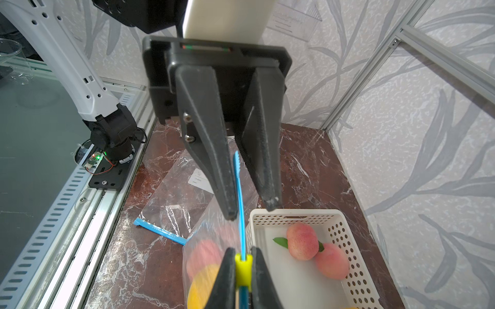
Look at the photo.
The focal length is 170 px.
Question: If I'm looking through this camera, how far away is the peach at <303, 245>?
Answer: 0.393 m

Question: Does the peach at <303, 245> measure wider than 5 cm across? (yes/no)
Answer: yes

